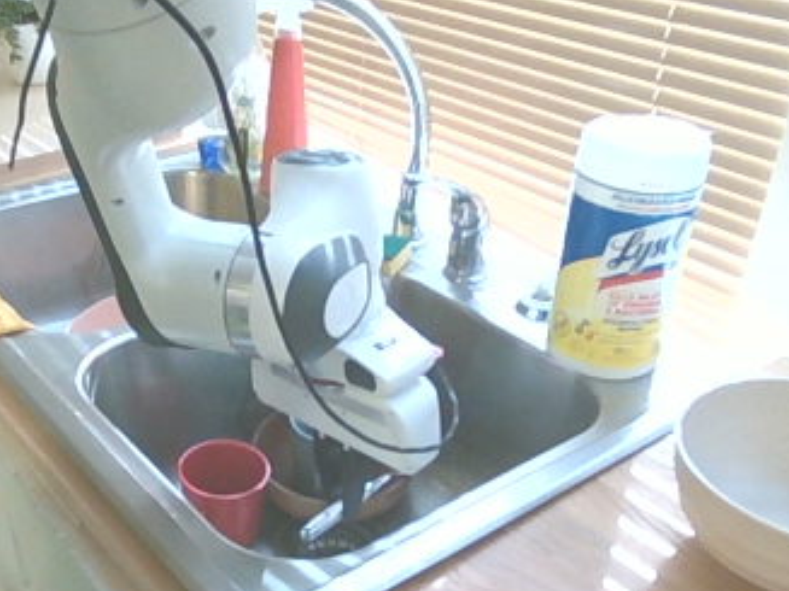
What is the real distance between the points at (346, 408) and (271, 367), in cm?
9.6
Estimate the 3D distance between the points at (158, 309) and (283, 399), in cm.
21.1
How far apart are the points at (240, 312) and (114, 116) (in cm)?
17.3
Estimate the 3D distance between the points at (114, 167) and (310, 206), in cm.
14.6
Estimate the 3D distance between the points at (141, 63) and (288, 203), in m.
0.21
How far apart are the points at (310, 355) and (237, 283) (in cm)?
7.1
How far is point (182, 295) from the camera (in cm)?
67.0
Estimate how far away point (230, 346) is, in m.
0.68
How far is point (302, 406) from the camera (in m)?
0.85
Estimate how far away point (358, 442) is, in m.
0.81
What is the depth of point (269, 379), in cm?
87.1
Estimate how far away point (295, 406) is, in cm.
85.9
